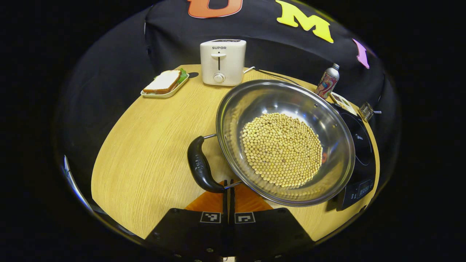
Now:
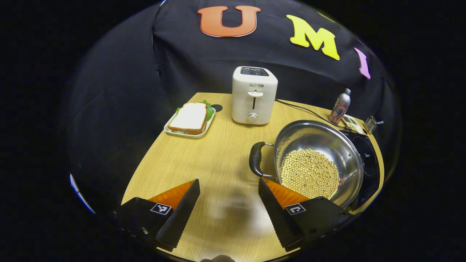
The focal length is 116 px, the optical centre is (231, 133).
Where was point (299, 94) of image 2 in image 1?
[285, 69]
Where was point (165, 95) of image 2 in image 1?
[153, 71]
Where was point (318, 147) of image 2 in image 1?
[292, 112]
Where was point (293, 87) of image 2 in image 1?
[278, 61]
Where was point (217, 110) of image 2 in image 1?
[191, 76]
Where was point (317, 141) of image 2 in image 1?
[289, 103]
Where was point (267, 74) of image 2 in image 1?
[239, 41]
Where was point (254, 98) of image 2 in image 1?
[218, 59]
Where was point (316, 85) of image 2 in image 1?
[304, 62]
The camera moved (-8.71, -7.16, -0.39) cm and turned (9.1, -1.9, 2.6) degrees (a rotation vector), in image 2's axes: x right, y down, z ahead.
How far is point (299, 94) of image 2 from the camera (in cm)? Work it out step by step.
Match in image 1: (285, 69)
Lens distortion: too large to triangulate
Depth by eye ≈ 52.7 cm
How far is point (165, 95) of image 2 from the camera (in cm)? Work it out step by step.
Match in image 1: (153, 71)
Lens distortion: too large to triangulate
Depth by eye ≈ 54.4 cm
